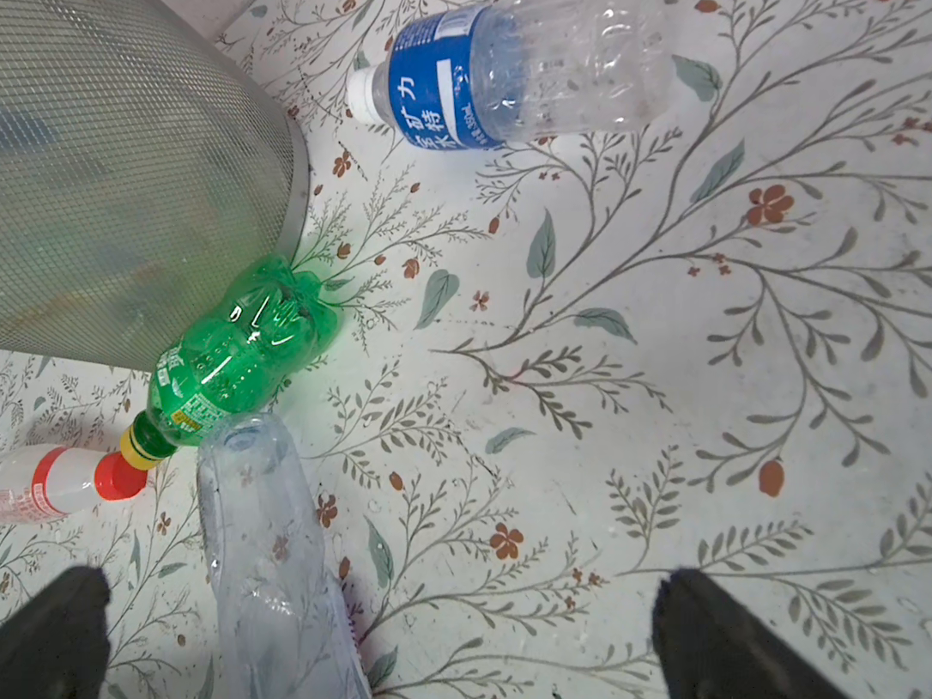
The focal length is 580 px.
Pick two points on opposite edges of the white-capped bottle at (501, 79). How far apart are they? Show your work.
True span: about 16.3 cm
Edge pixels: (354, 116), (668, 39)
Span in the image = sqrt((668 - 354)^2 + (116 - 39)^2) = 323 px
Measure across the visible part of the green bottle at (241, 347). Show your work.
True span: about 16.4 cm
Edge pixels: (124, 454), (318, 279)
Span in the image = sqrt((318 - 124)^2 + (454 - 279)^2) = 261 px
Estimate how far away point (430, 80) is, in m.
0.271
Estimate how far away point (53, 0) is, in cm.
26.2
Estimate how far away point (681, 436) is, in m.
0.218
